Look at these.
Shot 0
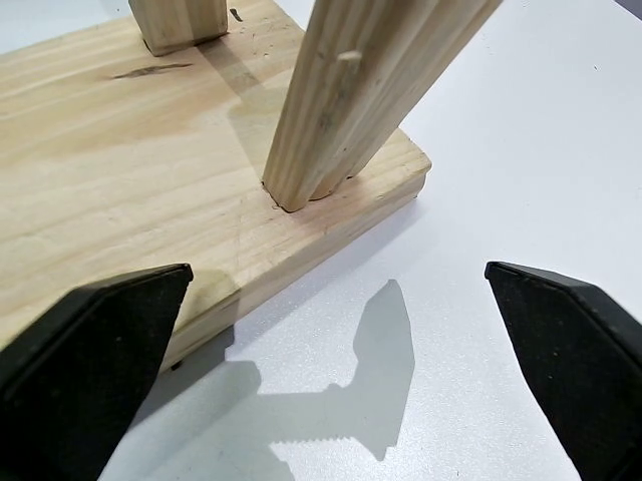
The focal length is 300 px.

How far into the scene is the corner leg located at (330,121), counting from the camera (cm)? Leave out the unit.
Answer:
8.0
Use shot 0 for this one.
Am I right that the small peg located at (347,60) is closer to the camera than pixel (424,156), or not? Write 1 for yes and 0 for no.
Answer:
1
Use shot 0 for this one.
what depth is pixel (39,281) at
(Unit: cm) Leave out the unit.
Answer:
9.0
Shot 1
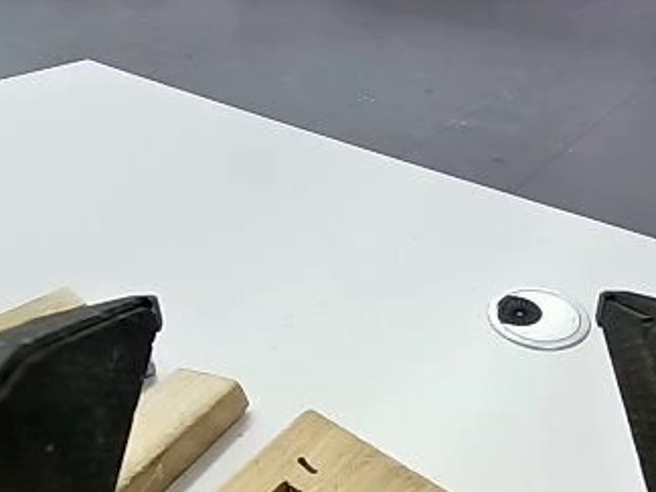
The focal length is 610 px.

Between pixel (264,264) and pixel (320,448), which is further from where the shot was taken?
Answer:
pixel (264,264)
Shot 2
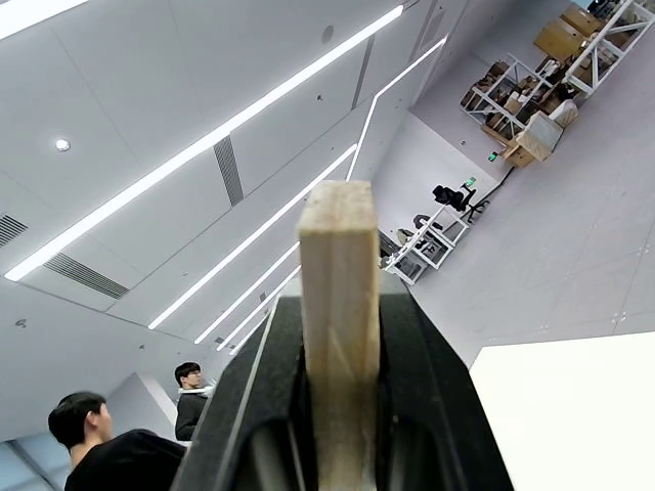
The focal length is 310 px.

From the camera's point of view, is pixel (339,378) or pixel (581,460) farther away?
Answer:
pixel (581,460)
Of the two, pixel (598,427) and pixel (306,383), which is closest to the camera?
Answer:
pixel (306,383)
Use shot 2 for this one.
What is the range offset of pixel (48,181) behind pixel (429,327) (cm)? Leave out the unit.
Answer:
173.6
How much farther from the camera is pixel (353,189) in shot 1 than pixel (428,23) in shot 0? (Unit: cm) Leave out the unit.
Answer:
43.8
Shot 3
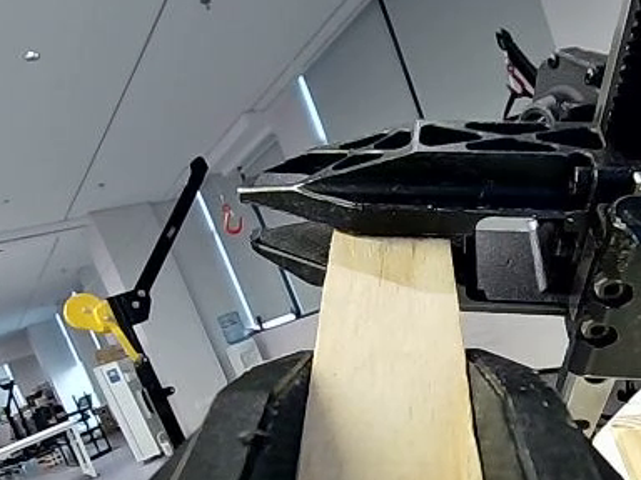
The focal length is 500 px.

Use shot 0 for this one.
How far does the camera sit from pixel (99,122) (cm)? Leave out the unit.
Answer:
12.8
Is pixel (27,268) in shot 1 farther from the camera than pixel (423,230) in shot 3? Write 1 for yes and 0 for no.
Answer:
1
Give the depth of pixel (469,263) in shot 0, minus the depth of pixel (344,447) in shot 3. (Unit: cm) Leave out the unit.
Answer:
7.2
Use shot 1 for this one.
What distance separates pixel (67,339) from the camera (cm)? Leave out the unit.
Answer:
7.7
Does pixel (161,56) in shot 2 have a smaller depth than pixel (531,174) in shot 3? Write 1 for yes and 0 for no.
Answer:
0
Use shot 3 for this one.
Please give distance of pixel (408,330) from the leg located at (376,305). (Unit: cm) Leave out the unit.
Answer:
0.9
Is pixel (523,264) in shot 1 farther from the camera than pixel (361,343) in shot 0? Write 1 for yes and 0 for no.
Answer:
1
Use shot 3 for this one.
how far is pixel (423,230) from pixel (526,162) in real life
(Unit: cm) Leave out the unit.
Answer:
2.8
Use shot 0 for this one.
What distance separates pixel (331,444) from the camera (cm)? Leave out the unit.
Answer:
11.1
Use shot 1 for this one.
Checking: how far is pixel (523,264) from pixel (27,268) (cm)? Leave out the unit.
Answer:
33.1
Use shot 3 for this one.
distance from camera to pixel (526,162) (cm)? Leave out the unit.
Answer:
11.5
